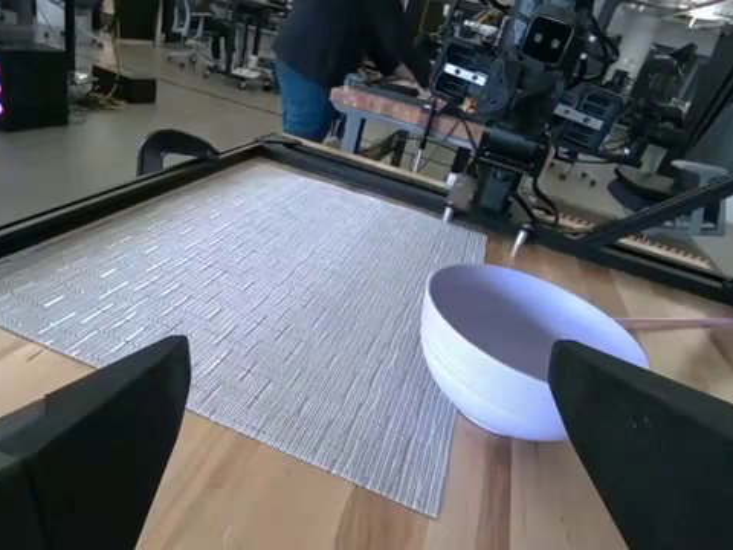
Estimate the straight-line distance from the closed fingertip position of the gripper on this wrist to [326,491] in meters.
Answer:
0.185

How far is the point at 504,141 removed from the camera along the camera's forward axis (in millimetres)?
674

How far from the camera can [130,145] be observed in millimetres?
3196

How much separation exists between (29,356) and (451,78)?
1.555 ft

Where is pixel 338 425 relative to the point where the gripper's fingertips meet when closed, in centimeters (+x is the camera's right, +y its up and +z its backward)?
(-2.1, -7.5, -20.1)

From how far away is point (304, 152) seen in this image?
0.798 m

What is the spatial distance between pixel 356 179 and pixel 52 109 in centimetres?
328.5

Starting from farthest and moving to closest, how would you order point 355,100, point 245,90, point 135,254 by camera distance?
point 245,90, point 355,100, point 135,254

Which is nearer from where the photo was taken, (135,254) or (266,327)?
(266,327)

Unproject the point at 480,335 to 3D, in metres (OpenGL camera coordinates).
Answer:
(0.086, -0.046, -0.384)

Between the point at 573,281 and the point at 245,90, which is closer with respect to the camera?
the point at 573,281

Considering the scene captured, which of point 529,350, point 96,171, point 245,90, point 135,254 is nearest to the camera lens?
point 529,350

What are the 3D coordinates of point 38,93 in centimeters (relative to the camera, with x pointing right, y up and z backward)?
(-209.4, 115.8, -301.4)

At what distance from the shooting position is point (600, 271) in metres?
0.688

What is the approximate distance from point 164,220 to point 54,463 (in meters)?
0.481

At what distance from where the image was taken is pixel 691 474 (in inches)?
2.90

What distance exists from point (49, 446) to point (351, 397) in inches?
11.27

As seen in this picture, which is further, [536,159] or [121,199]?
[536,159]

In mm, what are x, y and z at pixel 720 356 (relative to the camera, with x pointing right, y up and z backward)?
(374, -87, -545)

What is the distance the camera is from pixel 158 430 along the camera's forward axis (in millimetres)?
88

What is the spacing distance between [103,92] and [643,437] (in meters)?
4.708

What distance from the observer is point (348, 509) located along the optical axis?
26.0 centimetres

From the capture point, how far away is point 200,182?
618mm

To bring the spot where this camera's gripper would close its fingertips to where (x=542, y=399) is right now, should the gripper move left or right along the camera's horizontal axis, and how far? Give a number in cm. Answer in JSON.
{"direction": "right", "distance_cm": 9.1}

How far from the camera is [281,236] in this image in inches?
21.18

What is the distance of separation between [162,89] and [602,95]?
4736 mm

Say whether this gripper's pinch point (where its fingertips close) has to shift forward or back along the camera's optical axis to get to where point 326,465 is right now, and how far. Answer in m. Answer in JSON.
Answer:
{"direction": "forward", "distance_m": 0.171}
